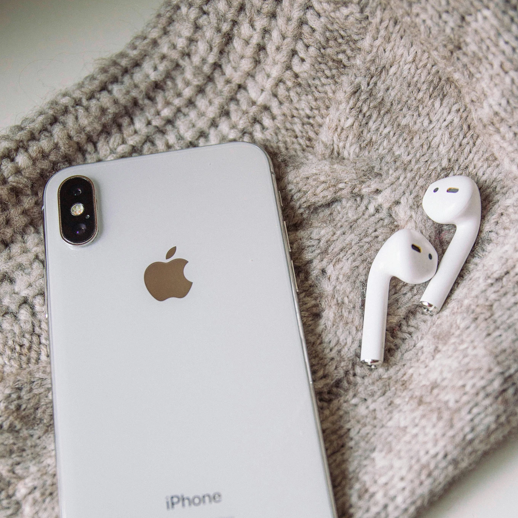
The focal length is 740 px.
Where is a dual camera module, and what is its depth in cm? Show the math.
Pixel: (77, 211)
Endpoints: (77, 177), (79, 245)
Apparent size = √((79 − 77)² + (245 − 177)²) = 68 px
True size ≈ 2.1 cm
Distance = focal length × true size ÷ apparent size = 740 × 2.1 ÷ 68 = 22.9 cm
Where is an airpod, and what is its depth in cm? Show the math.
Pixel: (467, 223)
Endpoints: (434, 313), (459, 175)
Apparent size = √((459 − 434)² + (313 − 175)²) = 140 px
True size ≈ 4.1 cm
Distance = focal length × true size ÷ apparent size = 740 × 4.1 ÷ 140 = 21.7 cm
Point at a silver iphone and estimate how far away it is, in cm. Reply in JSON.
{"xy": [184, 408], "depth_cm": 20.7}
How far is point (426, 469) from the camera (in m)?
0.201
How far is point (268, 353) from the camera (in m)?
0.212
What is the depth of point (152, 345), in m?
0.214
